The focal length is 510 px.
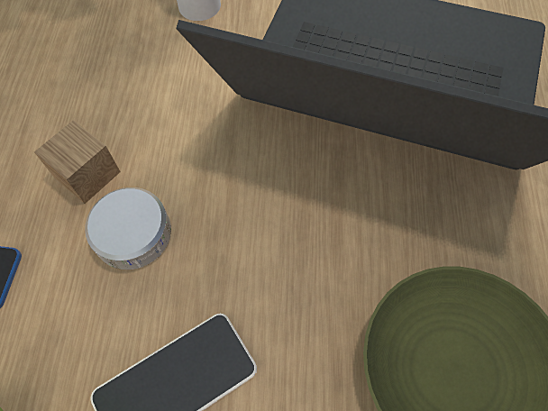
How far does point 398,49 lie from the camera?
663 millimetres

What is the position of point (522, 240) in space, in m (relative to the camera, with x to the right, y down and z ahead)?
(0.265, 0.037, 0.549)

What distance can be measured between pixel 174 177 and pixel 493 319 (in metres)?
0.372

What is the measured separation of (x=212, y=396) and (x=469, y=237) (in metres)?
0.312

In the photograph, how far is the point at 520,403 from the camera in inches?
18.29

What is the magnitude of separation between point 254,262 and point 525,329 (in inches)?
10.62

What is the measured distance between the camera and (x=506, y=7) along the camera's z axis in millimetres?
709

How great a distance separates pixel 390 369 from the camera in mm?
480

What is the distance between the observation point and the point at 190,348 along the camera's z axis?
49.7cm

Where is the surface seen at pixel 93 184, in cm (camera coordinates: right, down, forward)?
(-20.3, -2.4, 57.4)

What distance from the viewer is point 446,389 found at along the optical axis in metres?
0.478

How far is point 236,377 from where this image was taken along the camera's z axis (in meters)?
0.483

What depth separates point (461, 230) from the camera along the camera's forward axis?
556 mm

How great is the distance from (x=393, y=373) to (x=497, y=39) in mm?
454

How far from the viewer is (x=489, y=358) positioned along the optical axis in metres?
0.490

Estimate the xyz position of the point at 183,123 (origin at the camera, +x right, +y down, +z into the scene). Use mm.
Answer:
(-112, -101, 631)

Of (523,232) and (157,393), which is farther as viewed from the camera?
(523,232)

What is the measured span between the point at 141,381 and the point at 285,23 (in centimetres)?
48.1

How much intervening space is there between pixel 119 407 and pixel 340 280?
246mm
